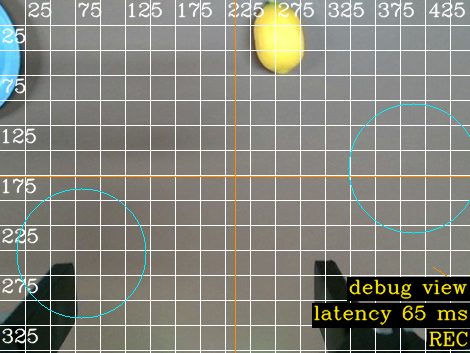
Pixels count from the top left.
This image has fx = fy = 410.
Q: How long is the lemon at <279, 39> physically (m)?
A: 0.087
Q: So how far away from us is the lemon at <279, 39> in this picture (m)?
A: 0.483
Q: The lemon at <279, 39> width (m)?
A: 0.062
